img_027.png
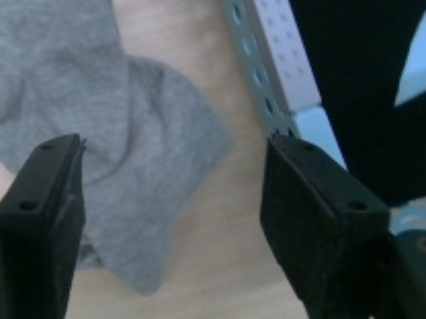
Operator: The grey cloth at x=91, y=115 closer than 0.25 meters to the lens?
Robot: Yes.
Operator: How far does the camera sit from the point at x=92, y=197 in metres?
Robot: Roughly 0.188 meters.
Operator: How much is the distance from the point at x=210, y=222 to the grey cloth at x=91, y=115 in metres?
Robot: Roughly 0.083 meters.
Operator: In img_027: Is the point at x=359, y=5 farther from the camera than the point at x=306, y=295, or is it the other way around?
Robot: The point at x=359, y=5.
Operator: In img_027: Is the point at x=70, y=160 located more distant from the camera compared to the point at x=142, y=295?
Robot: No.
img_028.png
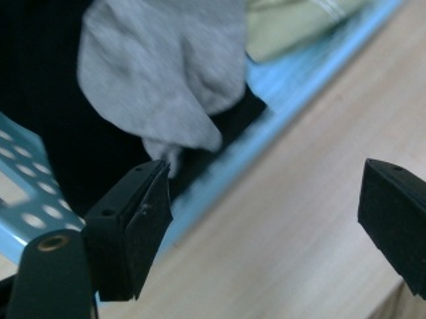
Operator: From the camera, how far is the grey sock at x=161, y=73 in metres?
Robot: Roughly 0.168 meters.
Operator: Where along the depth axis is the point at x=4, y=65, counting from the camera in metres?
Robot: Roughly 0.183 meters.
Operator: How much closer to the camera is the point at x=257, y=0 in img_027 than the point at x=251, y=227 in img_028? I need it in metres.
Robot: 0.076 meters.
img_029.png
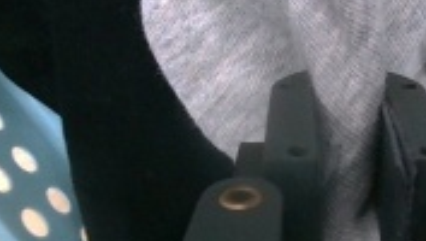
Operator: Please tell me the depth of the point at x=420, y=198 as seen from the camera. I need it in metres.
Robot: Roughly 0.072 meters.
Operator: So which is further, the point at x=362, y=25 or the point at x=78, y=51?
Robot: The point at x=78, y=51.
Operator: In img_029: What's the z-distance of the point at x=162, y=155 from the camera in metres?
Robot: Roughly 0.164 meters.
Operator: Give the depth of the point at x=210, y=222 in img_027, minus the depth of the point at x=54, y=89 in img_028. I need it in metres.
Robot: 0.036 meters.
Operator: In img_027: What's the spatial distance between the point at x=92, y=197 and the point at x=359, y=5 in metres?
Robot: Roughly 0.158 meters.
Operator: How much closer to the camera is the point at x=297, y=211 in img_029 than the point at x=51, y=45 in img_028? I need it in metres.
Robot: 0.116 meters.
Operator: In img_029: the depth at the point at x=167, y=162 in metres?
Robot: Roughly 0.164 meters.
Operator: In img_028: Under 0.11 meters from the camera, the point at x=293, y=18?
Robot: No.
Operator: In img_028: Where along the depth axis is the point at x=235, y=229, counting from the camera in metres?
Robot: Roughly 0.221 meters.
